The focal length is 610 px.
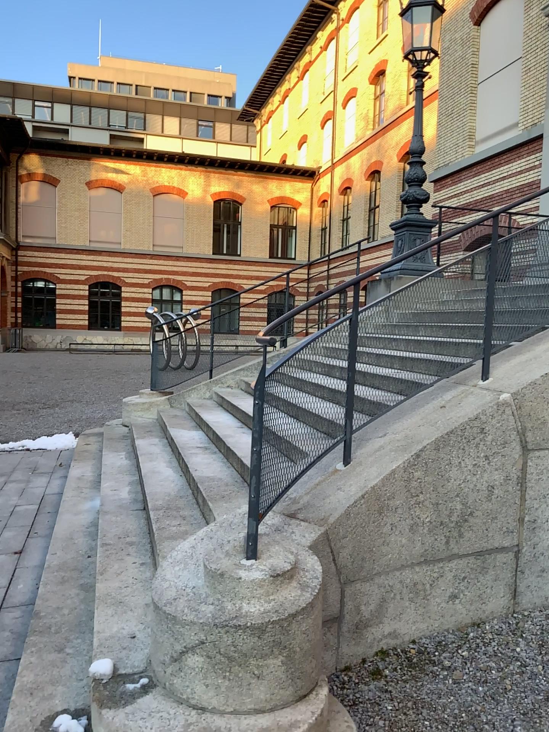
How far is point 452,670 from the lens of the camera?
2.93 meters

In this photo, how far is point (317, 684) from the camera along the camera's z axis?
2349 mm

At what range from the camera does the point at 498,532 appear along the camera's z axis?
3433 millimetres

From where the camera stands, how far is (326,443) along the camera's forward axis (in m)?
3.16

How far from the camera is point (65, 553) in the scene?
4.01m

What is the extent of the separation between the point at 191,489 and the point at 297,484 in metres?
1.25

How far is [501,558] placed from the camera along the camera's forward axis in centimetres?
346

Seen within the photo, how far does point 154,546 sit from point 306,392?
1373 mm

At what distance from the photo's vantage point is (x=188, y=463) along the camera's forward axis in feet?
15.3

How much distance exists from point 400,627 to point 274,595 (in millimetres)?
1244

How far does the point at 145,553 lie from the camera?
354 cm

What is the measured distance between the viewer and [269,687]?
2186 mm

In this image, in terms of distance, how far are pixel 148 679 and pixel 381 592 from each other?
4.13 ft

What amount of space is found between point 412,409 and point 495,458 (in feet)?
1.73

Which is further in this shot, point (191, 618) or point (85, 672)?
point (85, 672)

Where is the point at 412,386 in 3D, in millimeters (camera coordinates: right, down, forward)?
(793, 119, 3497)

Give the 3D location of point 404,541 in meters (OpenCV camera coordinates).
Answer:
(0.67, 0.90, 3.15)

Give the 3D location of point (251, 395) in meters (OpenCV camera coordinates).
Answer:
(-0.10, 0.13, 2.67)

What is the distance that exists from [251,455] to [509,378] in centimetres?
187
